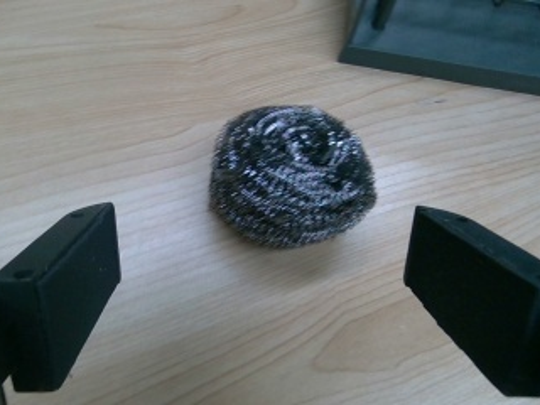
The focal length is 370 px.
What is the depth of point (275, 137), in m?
0.150
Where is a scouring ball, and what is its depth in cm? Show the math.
Position in the image: (292, 176)
Opposite edges: (211, 176), (372, 176)
Size in pixels = 372 - 211 = 161 px
True size ≈ 6.6 cm
Distance from the camera = focal length × true size / size in pixels = 370 × 6.6 / 161 = 15.2 cm
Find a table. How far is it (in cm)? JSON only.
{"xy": [39, 108], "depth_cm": 19.5}
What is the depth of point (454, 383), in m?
0.148
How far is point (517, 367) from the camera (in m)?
0.067
